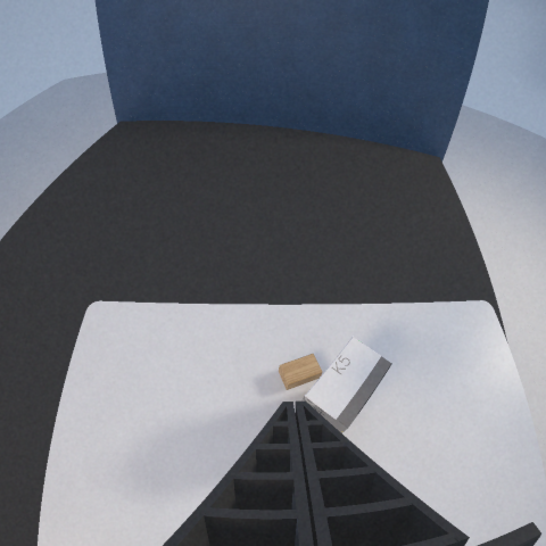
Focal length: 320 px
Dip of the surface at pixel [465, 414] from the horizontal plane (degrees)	0
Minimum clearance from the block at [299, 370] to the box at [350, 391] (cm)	1.0
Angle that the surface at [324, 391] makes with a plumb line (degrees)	90
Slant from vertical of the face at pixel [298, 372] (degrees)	89
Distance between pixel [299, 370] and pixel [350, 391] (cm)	11.2
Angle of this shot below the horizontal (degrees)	50
